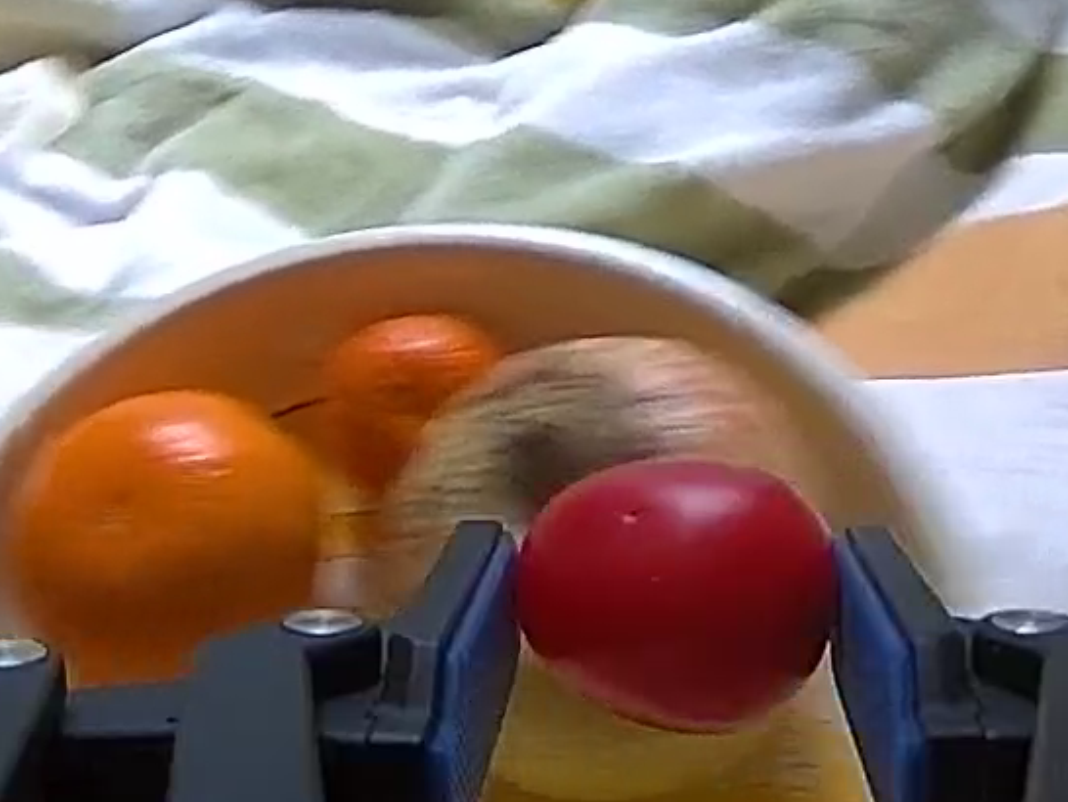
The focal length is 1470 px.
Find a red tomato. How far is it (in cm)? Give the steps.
Pixel: (669, 585)
Edges: (674, 460), (674, 728)
Size in the image = 728 - 460 = 268 px
Real size ≈ 2.5 cm
Depth = focal length · real size / size in the image = 1470 · 2.5 / 268 = 13.7 cm
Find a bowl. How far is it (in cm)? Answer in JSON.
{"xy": [257, 329], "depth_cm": 27.2}
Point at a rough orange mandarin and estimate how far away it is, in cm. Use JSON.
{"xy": [171, 515], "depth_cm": 22.4}
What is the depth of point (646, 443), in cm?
20.5
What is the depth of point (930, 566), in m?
0.223
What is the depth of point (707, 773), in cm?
22.6
